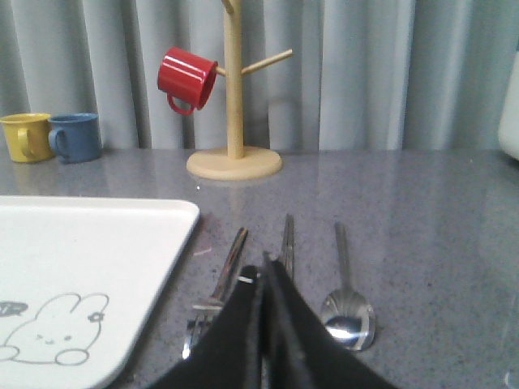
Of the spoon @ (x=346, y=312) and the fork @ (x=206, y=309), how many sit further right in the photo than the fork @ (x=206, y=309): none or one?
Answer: one
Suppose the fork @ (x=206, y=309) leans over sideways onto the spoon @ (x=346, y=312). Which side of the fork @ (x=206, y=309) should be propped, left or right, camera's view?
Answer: right
